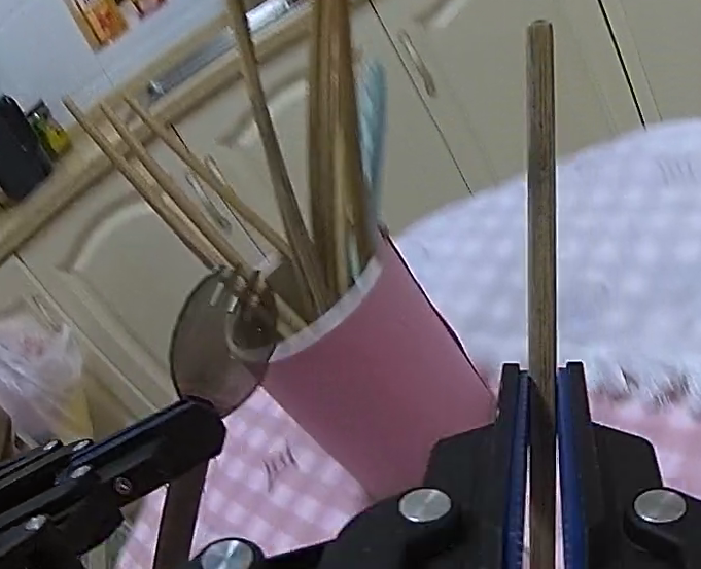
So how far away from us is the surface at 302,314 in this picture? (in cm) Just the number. 29
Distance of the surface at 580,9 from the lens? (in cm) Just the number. 114
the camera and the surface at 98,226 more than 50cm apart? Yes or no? yes
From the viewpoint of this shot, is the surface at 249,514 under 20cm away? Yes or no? no
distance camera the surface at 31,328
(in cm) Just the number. 119
